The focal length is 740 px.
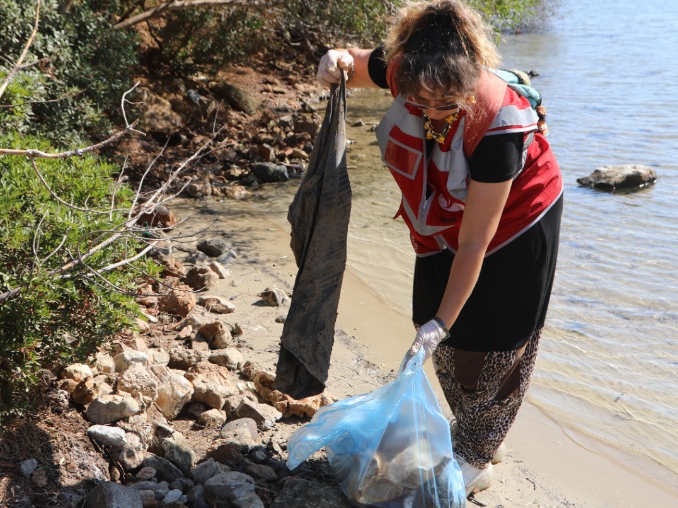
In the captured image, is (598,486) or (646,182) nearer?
(598,486)

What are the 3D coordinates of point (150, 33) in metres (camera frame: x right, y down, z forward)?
(-2.58, -3.02, 9.84)

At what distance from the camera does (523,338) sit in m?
2.88

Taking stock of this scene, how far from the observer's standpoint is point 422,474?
280 centimetres

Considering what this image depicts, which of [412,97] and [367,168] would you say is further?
[367,168]

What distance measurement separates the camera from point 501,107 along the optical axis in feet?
8.03

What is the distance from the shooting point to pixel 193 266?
5.26 m

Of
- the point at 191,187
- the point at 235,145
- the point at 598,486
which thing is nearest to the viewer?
the point at 598,486

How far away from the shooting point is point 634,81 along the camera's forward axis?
15.4 meters

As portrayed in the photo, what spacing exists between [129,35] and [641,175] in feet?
19.4

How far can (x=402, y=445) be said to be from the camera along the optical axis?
9.29ft

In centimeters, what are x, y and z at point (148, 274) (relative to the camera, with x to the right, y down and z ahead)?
(-89, 9, 341)

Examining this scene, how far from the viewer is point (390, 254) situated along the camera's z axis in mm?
6248

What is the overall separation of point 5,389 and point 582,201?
679cm

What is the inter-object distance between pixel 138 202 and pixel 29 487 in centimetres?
396

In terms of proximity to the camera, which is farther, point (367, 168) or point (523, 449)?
point (367, 168)

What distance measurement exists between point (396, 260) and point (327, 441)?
10.9ft

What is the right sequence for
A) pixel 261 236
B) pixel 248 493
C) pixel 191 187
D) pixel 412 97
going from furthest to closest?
1. pixel 191 187
2. pixel 261 236
3. pixel 248 493
4. pixel 412 97

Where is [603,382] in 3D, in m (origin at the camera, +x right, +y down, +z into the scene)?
(1.61, 0.78, 4.69)

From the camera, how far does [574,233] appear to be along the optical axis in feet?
23.9

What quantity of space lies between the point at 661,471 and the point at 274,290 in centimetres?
246

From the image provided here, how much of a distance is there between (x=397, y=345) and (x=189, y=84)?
654 cm

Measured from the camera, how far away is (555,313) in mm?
5543
